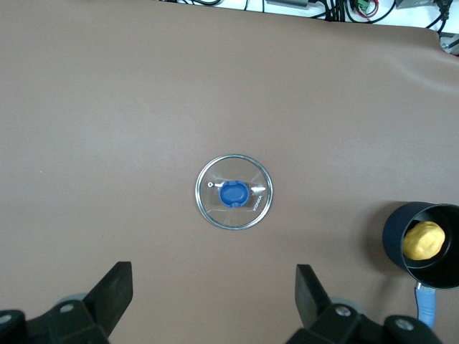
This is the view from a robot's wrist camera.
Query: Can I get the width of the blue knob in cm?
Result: About 5.9 cm.
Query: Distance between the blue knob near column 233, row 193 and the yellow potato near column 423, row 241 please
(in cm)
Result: The distance is about 39.3 cm.
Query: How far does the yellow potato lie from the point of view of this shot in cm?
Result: Approximately 55.2 cm.
